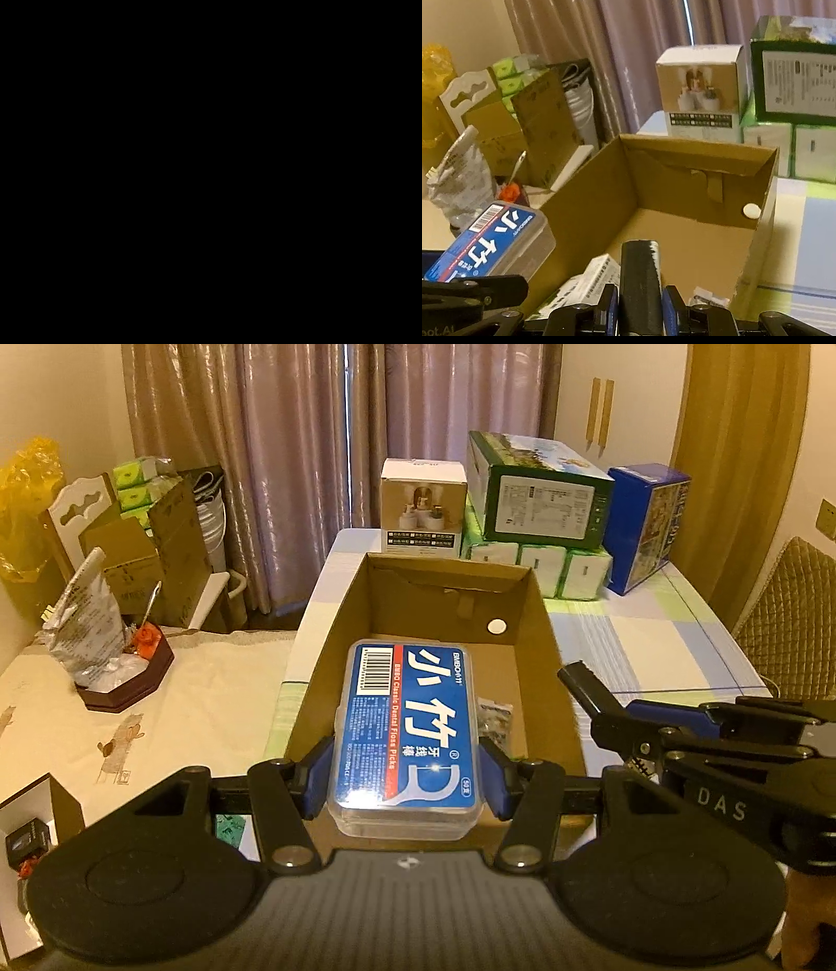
Question: Is it the surface at (491,334) or the black lighter @ (640,297) that's farther from the camera?
Answer: Comparing how far the surface at (491,334) and the black lighter @ (640,297) are from the camera, the farther is the black lighter @ (640,297).

Question: What's the distance from my viewpoint to the surface at (734,4)?
Answer: In camera coordinates, the surface at (734,4) has a depth of 49.0 in.

Question: What depth would a depth sensor at the camera report for the white carton @ (588,283)?
Answer: The z-distance from the camera to the white carton @ (588,283) is 11.6 in.

Question: Compute the depth of the cardboard box @ (682,193) in camera coordinates.
Answer: The camera is separated from the cardboard box @ (682,193) by 17.1 in.

Question: Which has more distance from the camera: the surface at (563,73) or the floss pick box @ (499,244)?
Answer: Of the floss pick box @ (499,244) and the surface at (563,73), the one farther from the camera is the surface at (563,73).

Question: How far is the surface at (552,106) from me, looking through this camera?
Answer: Relative to the camera, the surface at (552,106) sits at a depth of 52.5 in.

Question: Work out how far the floss pick box @ (499,244) is from the black lighter @ (640,297).
Answer: Measured in 3D, the distance from the floss pick box @ (499,244) to the black lighter @ (640,297) is 3.8 in.

